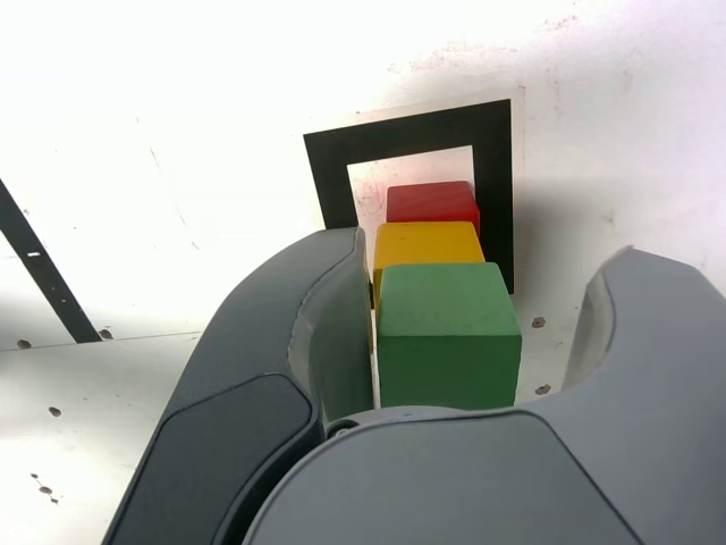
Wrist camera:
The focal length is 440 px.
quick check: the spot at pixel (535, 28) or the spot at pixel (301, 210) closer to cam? That's the spot at pixel (535, 28).
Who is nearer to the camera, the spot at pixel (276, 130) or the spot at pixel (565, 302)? The spot at pixel (276, 130) is nearer.
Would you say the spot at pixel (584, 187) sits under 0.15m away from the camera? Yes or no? no
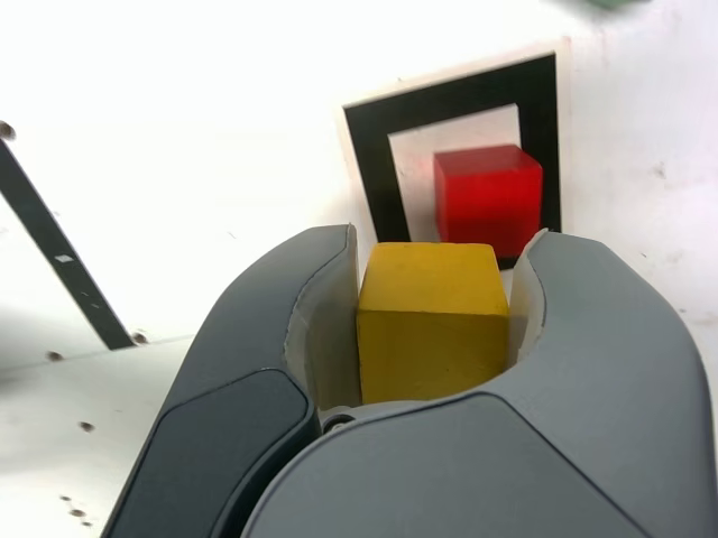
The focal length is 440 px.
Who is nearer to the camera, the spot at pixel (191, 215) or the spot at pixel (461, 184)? The spot at pixel (461, 184) is nearer.
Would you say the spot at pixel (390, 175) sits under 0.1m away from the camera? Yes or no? no
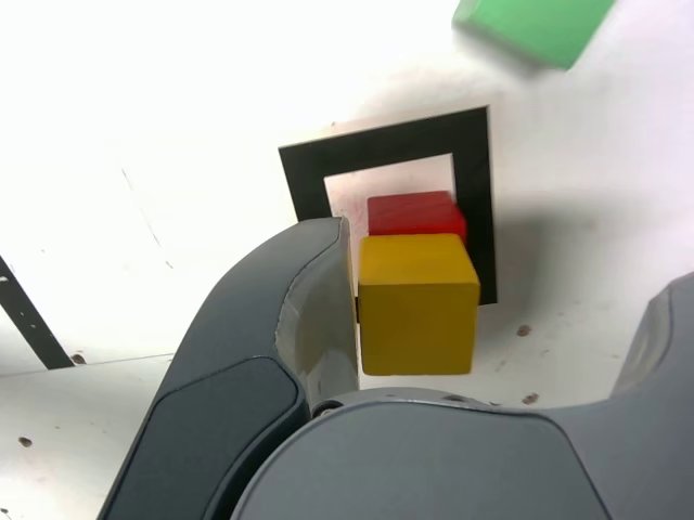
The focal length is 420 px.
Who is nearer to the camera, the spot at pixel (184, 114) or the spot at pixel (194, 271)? The spot at pixel (184, 114) is nearer.
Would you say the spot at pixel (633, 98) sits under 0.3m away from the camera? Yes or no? yes
